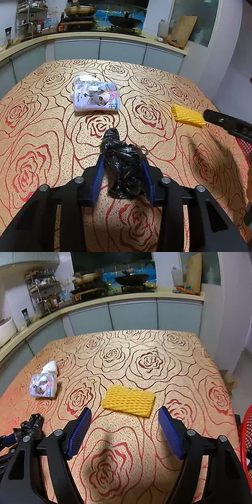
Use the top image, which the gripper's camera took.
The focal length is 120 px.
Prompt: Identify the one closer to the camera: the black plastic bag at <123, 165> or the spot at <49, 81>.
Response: black plastic bag at <123, 165>

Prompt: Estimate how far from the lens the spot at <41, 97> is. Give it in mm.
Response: 203

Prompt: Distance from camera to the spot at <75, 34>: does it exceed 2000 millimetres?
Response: No

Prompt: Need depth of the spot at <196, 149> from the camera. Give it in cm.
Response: 18.1

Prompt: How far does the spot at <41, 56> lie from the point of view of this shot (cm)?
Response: 60.4

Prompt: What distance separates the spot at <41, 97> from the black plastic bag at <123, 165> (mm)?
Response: 224

